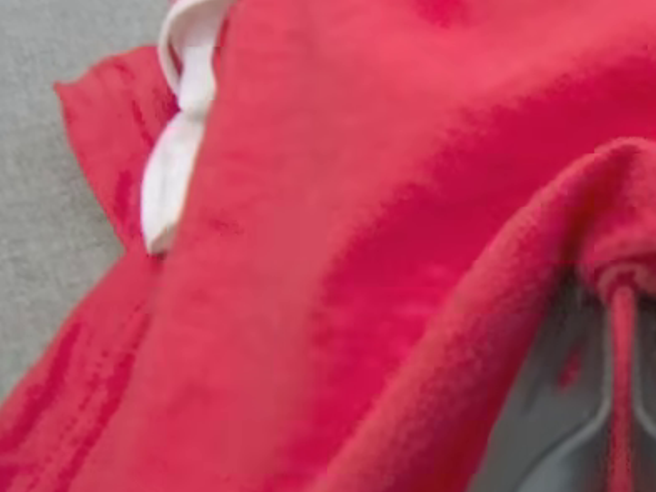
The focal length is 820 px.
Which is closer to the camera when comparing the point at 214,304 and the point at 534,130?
the point at 534,130

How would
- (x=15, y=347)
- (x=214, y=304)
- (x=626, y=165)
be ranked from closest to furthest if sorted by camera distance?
(x=626, y=165)
(x=214, y=304)
(x=15, y=347)

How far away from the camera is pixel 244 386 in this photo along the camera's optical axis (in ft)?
0.423

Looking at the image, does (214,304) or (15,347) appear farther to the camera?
(15,347)

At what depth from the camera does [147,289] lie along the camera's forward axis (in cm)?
18.2

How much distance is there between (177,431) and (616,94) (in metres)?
0.081

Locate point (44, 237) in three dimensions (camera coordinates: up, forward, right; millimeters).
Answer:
(2, 207, -60)

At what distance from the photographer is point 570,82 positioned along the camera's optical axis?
10.1 centimetres

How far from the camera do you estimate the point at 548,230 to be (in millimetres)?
91

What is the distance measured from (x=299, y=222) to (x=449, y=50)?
0.115 feet

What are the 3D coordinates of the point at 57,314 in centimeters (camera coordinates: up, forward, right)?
(-1.4, 18.9, -5.3)

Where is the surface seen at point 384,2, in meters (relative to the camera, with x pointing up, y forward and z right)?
(0.042, 0.142, 0.010)

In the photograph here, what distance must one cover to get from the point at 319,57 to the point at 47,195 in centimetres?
10.0

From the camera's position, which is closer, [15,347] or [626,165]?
[626,165]

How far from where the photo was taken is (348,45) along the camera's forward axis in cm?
13.5

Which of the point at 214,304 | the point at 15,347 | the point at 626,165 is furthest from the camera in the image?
the point at 15,347

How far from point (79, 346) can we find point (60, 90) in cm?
7.9

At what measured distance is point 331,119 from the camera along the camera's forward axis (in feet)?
0.432

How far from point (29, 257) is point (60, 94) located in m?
0.047

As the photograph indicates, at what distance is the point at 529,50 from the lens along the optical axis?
0.112 meters

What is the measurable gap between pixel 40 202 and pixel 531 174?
14.2 cm

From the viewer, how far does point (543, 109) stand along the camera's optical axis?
102mm

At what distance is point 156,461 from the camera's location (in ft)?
0.432
